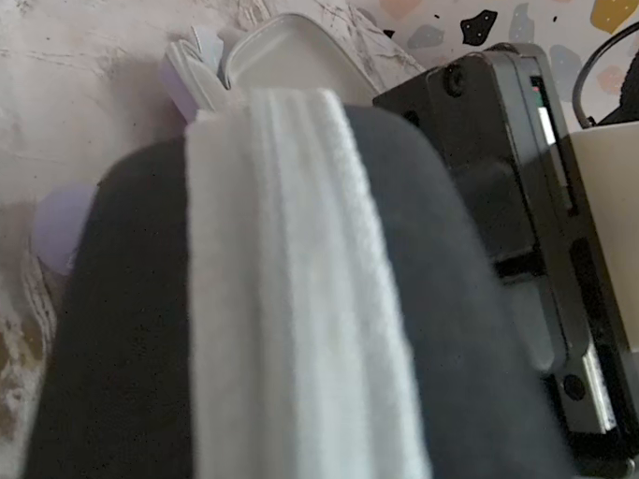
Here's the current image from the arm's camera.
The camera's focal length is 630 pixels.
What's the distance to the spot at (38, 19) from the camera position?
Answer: approximately 36.7 centimeters
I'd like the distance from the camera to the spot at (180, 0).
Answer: approximately 46.1 centimeters
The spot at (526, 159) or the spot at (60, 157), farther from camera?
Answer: the spot at (60, 157)
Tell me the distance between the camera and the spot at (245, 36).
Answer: approximately 48.4 centimeters
